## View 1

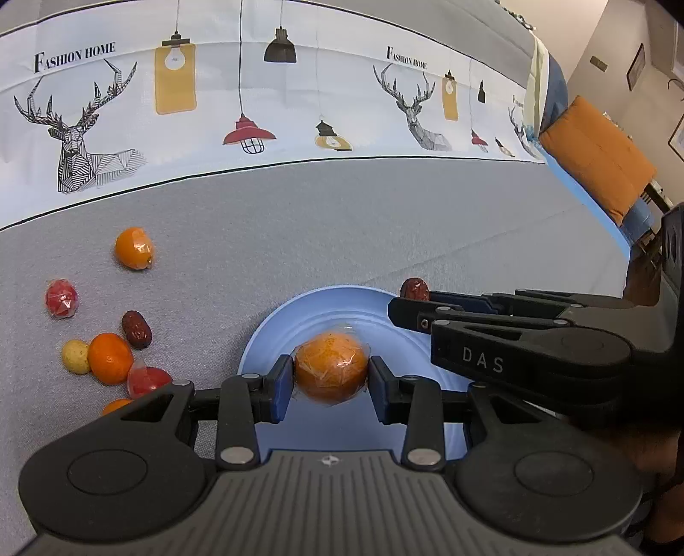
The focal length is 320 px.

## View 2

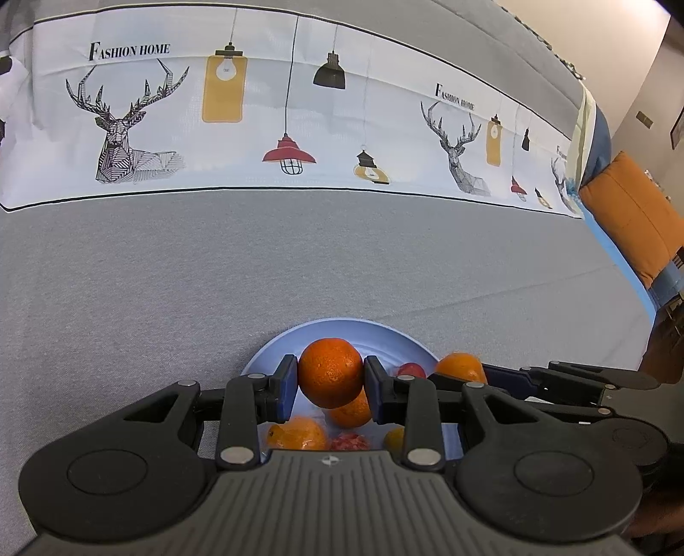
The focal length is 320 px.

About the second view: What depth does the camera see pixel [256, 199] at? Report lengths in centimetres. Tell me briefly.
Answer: Roughly 36.9 centimeters from the viewpoint.
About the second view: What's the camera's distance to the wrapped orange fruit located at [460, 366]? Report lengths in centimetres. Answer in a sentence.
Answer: It's about 18.4 centimeters away.
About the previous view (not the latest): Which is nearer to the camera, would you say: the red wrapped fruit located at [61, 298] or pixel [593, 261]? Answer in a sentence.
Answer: The red wrapped fruit located at [61, 298] is nearer the lens.
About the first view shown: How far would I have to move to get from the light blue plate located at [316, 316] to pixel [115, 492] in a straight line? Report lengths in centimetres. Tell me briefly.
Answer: Best guess: 22.2 centimeters.
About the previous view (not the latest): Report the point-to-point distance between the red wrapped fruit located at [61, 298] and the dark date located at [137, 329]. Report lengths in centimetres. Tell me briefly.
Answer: Roughly 7.5 centimeters in a straight line.
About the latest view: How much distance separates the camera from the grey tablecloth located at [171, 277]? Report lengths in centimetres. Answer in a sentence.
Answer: Its depth is about 26.7 centimeters.
